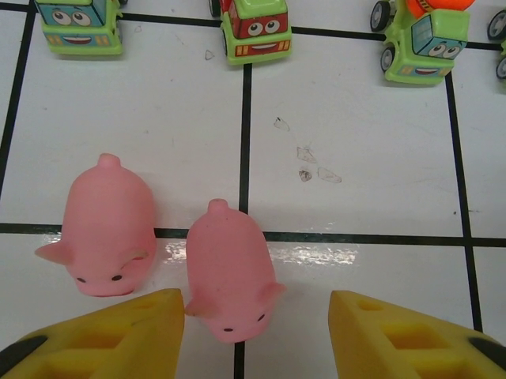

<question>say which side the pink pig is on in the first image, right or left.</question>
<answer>left</answer>
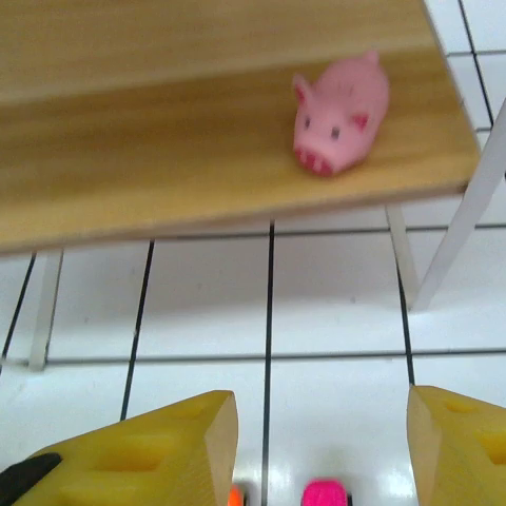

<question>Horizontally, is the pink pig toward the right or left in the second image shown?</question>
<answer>right</answer>
